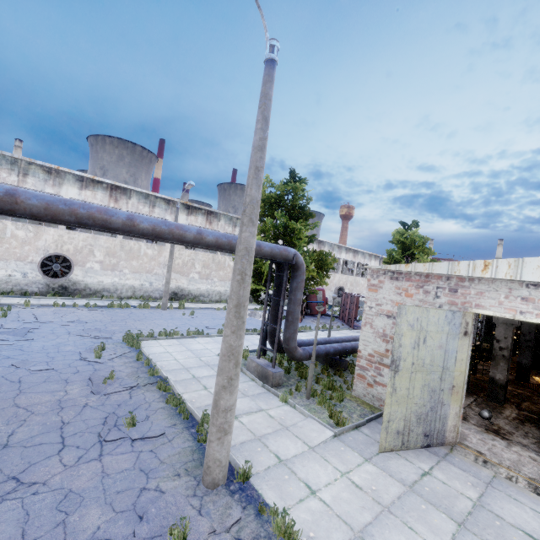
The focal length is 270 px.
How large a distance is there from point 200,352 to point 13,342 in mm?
7531

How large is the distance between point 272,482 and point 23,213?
7679 millimetres

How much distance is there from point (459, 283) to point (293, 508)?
24.3ft

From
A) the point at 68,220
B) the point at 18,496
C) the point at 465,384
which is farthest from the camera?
the point at 465,384

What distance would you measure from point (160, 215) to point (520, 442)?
27380mm

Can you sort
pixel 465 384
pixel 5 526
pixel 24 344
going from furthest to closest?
1. pixel 24 344
2. pixel 465 384
3. pixel 5 526

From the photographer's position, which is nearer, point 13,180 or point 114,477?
point 114,477

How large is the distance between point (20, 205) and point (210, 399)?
7.11 meters

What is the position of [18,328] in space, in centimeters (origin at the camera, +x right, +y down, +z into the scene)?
(-1196, 279, 1287)

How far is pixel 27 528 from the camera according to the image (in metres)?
4.09

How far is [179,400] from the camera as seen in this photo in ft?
26.3

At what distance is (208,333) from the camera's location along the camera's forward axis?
634 inches

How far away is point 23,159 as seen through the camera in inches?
760

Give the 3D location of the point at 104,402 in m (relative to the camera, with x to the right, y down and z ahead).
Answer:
(-4.76, 3.79, 7.75)

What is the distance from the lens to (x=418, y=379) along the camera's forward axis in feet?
23.7

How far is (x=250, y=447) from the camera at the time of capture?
6.64m

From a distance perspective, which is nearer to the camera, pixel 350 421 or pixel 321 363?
pixel 350 421

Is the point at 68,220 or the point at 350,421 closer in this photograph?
the point at 68,220

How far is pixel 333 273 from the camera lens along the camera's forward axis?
42.8 metres

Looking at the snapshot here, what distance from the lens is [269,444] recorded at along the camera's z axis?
271 inches

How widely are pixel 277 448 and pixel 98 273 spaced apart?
22.5 meters

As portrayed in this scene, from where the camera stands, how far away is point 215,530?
4438 mm

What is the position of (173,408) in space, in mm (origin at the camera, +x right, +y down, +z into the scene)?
(-2822, 4054, 7887)
